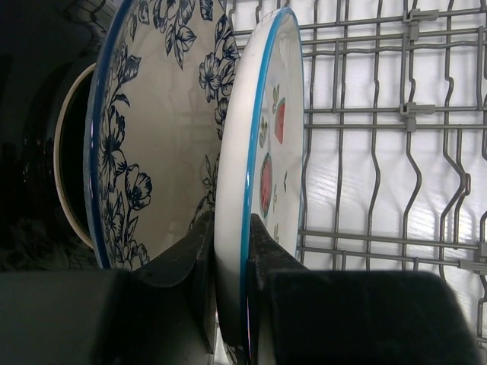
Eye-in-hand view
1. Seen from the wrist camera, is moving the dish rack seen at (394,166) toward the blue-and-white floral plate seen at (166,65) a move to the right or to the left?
left
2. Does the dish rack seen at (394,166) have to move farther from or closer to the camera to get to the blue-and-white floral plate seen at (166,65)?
closer
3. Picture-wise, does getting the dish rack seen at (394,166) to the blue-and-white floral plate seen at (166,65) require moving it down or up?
up
